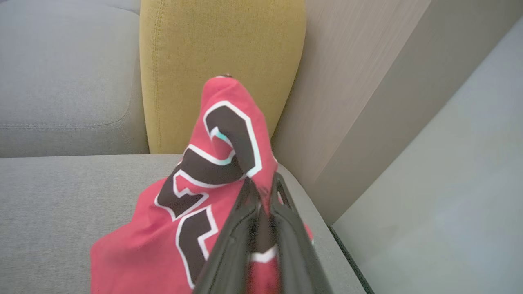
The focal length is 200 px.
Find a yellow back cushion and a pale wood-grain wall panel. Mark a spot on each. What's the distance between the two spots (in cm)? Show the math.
Yellow back cushion: pixel (220, 41), depth ≈ 33.2 cm
Pale wood-grain wall panel: pixel (347, 81), depth ≈ 35.7 cm
Difference across the image ≈ 22.9 cm
Depth difference = 35.7 - 33.2 = 2.5 cm
Straight-line distance = √(difference across the image² + depth difference²) = √(22.9² + 2.5²) = 23.0 cm
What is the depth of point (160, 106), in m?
0.397
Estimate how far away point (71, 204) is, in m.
0.238
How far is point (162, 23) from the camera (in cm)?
30.8
